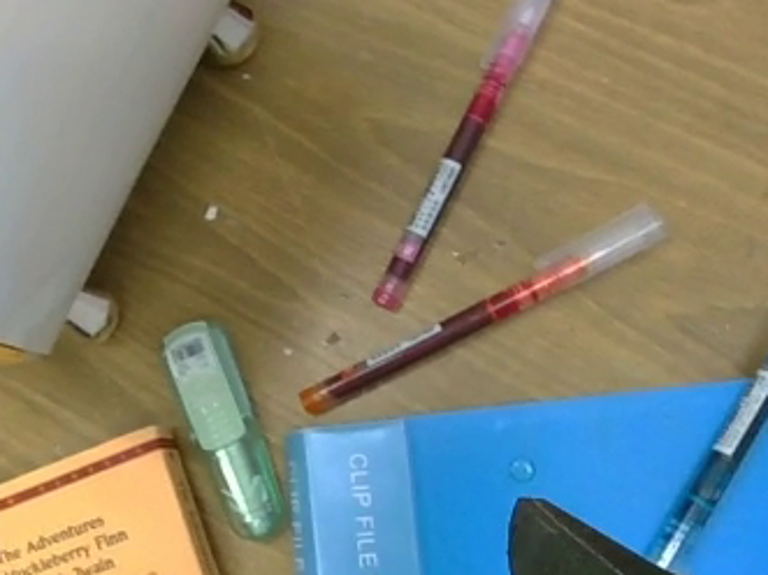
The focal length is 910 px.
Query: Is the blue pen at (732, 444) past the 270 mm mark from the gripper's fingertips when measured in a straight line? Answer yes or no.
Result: no
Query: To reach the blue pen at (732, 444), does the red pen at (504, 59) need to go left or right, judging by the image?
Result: right
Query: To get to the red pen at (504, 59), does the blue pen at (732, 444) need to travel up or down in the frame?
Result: up
